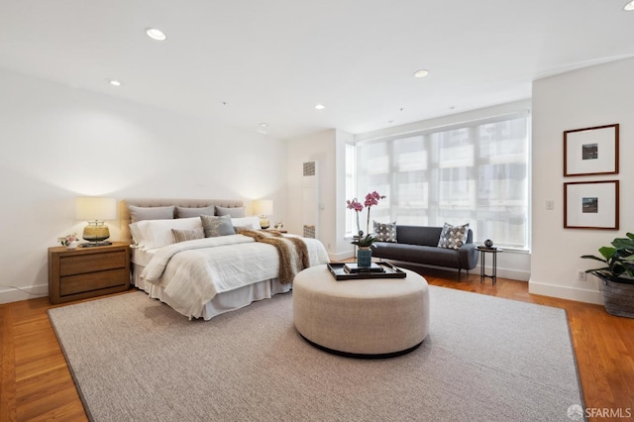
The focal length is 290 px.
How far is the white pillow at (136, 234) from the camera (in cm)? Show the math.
Endpoints: (133, 222), (138, 244)
True span ≈ 31.0 cm
Span in the image = sqrt((138 - 133)^2 + (244 - 222)^2) = 23 px
Distance = focal length * true span / span in the image = 290 * 31.0 / 23 = 390.9 cm
